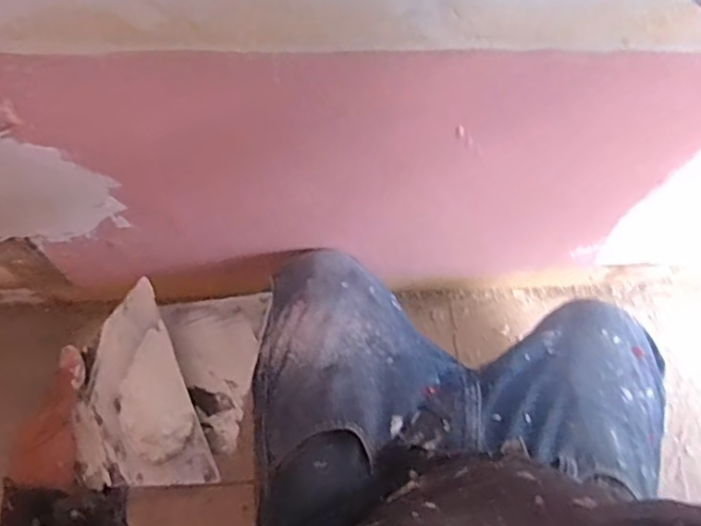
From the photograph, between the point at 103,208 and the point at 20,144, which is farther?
the point at 103,208

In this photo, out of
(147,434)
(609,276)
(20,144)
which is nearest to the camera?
(147,434)

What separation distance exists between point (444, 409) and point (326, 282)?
20.2cm

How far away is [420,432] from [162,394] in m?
0.30

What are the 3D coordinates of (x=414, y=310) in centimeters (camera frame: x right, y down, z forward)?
(10.3, 7.6, 100.1)

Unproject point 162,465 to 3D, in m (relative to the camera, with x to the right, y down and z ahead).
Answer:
(-0.125, 0.135, 0.418)

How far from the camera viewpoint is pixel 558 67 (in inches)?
19.78

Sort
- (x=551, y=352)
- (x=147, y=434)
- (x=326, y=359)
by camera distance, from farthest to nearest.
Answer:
(x=551, y=352) → (x=326, y=359) → (x=147, y=434)

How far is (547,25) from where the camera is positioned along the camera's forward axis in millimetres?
456

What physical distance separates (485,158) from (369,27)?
0.24m

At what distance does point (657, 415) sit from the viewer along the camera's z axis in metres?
0.71

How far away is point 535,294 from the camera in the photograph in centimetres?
102.4

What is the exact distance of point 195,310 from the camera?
442mm

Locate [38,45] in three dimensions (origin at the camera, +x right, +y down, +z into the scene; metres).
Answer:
(-0.219, -0.152, 0.439)

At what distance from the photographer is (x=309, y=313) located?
0.71 meters

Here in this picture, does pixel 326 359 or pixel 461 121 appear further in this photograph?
pixel 326 359

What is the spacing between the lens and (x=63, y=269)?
2.702 ft

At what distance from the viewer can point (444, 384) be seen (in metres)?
0.69

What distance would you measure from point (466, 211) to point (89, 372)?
474 millimetres

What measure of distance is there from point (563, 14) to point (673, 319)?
780 millimetres

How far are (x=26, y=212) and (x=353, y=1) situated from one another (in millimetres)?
461

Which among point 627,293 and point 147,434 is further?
point 627,293

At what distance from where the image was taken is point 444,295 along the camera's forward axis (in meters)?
1.01
